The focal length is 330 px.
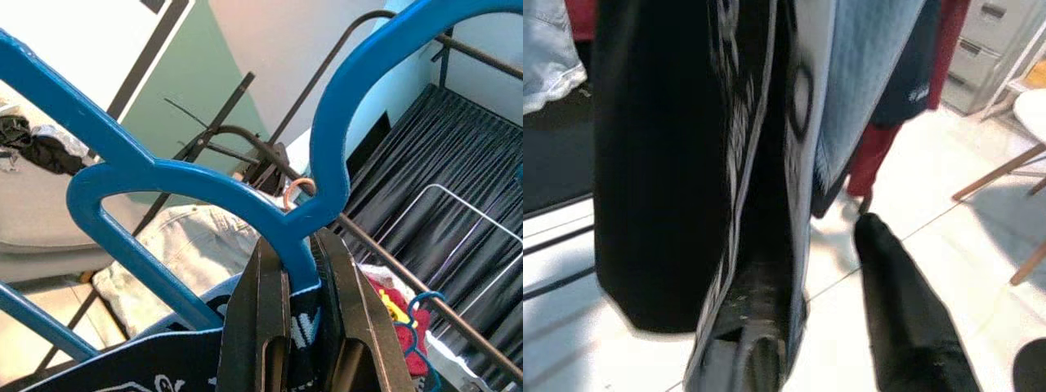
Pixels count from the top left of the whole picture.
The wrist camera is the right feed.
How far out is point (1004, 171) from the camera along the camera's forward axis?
929mm

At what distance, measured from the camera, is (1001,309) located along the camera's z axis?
847mm

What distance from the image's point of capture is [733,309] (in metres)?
0.061

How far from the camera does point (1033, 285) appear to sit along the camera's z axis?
88.6 centimetres

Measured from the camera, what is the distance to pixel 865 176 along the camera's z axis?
2.924ft

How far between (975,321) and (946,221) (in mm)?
285

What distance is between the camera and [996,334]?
0.822 meters

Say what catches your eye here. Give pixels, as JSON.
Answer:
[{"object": "fabric", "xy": [687, 163]}]

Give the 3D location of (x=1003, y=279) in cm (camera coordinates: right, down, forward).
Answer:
(58.6, 22.7, 88.9)

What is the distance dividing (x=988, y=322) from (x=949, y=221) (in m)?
0.289

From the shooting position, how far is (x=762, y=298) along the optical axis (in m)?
0.066

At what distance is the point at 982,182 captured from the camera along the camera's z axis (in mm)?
969

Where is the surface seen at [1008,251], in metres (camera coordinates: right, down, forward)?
(0.633, 0.160, 0.935)
